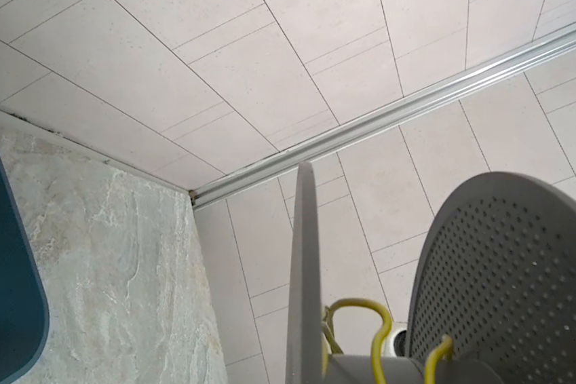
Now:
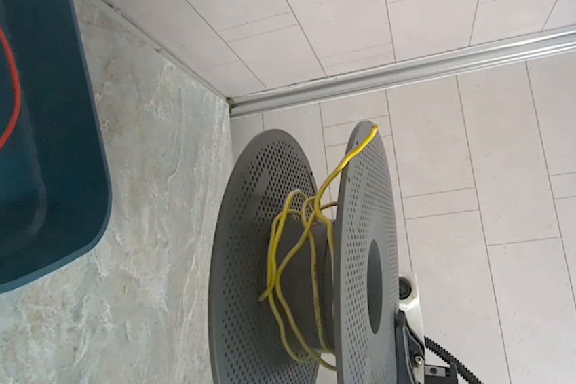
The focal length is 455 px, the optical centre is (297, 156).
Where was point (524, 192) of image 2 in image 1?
hidden
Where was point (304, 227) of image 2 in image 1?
moved
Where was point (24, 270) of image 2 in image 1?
out of view
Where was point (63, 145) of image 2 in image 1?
out of view
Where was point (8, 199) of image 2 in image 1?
out of view
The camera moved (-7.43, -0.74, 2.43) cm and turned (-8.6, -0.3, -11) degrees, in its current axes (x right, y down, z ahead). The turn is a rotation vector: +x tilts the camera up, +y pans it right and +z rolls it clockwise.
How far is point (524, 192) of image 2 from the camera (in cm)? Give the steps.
Same point in image 1: hidden, so can't triangulate
Depth by eye ≈ 79.5 cm
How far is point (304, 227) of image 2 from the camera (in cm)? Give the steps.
Same point in image 1: it moved, so can't triangulate
Depth by eye ≈ 28.3 cm
